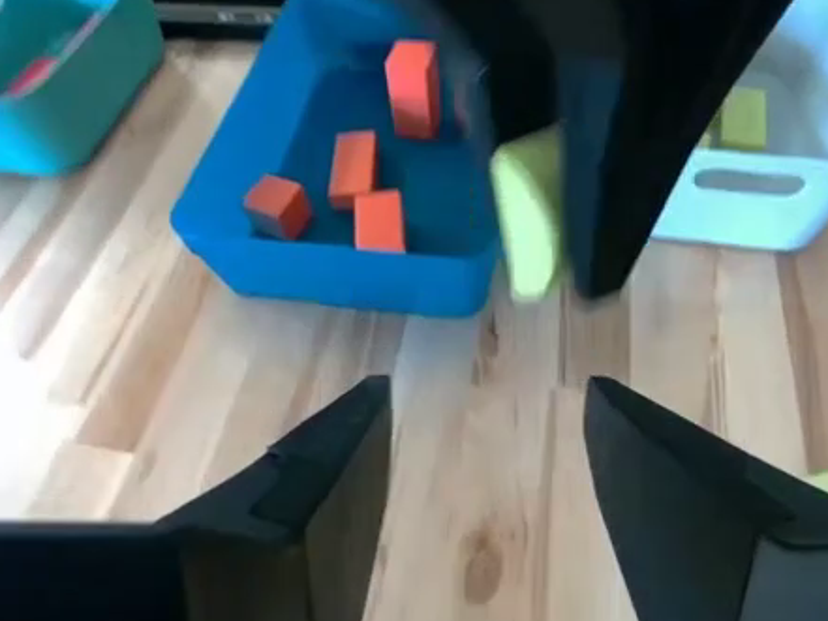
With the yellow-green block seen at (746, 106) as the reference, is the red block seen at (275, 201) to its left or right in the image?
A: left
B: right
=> A
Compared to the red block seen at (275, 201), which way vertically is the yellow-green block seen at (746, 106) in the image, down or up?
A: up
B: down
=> A
